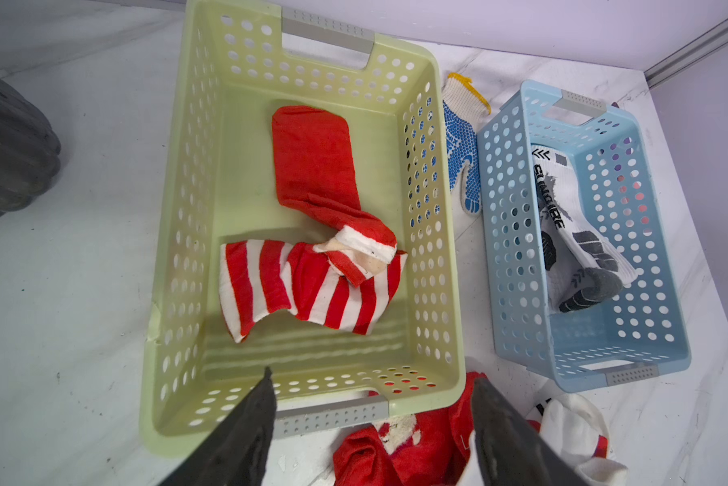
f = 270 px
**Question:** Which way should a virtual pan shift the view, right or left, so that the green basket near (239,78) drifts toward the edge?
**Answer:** right

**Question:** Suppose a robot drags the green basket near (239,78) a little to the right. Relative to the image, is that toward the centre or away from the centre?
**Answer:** toward the centre

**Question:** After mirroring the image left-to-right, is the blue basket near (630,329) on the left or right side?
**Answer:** left

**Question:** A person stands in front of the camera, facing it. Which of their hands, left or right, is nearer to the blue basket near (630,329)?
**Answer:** left

